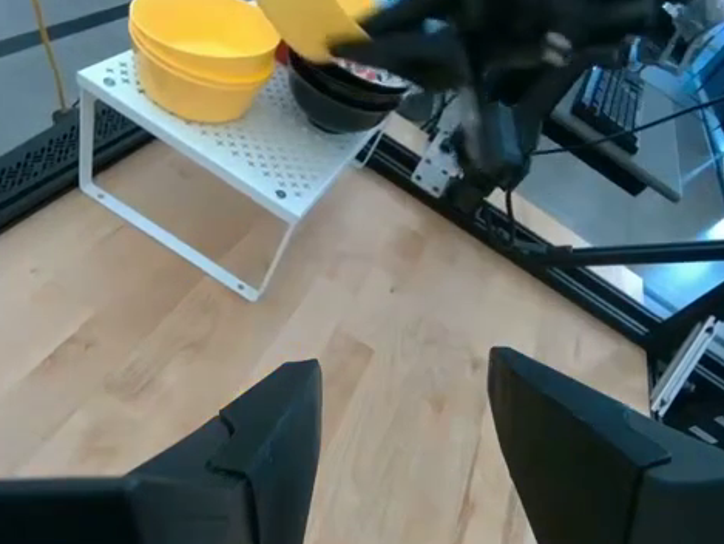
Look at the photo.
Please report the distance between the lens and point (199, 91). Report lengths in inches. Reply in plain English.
Somewhere near 15.4 inches.
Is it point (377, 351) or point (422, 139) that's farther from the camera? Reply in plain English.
My answer is point (422, 139).
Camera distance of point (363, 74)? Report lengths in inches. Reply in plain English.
Point (363, 74) sits about 16.7 inches away.
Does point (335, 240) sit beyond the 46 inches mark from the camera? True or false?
False
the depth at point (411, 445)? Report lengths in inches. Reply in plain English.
Somewhere near 19.0 inches.
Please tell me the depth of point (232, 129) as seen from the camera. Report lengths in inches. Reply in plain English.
It's 17.4 inches away.
